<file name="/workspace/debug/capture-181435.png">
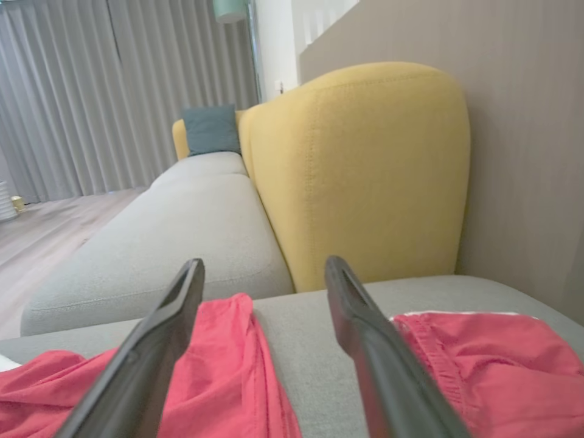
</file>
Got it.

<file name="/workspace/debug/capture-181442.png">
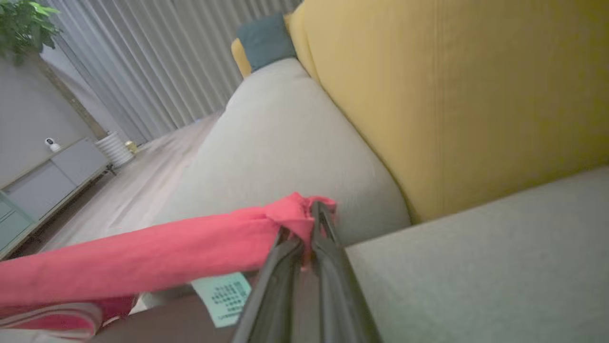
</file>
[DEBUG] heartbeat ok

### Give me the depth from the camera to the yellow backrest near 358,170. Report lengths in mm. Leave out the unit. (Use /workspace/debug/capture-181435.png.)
497

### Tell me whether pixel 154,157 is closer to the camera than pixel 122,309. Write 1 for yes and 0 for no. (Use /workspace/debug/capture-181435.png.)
0

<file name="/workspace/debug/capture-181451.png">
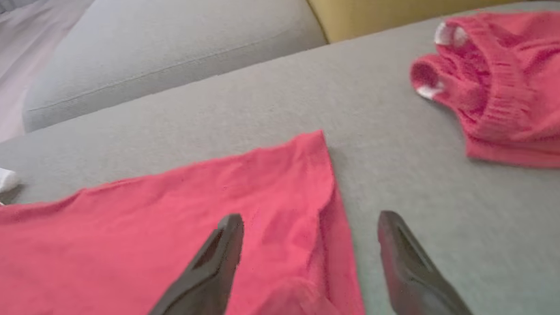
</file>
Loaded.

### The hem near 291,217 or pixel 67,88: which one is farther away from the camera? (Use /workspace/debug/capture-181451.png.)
pixel 67,88

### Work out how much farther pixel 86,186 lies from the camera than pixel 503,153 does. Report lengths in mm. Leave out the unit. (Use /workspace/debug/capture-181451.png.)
94

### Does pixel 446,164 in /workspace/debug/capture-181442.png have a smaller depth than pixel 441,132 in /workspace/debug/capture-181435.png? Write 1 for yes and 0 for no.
1

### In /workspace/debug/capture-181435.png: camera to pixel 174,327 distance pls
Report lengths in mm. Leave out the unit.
76

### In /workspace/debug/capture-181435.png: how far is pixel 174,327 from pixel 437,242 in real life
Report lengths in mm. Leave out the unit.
572

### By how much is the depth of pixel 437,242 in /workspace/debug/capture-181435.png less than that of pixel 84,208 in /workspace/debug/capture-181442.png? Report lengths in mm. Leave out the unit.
1516

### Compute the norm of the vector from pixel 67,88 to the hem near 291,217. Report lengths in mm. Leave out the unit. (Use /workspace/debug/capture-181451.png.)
557

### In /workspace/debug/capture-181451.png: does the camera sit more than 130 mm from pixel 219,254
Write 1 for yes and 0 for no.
0

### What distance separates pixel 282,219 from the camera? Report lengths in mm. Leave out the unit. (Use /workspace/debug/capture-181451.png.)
212

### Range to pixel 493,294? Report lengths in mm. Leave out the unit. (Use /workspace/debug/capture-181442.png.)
178

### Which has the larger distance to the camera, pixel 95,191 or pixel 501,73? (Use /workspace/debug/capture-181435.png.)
pixel 95,191

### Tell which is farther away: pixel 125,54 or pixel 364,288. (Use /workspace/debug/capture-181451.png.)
pixel 125,54

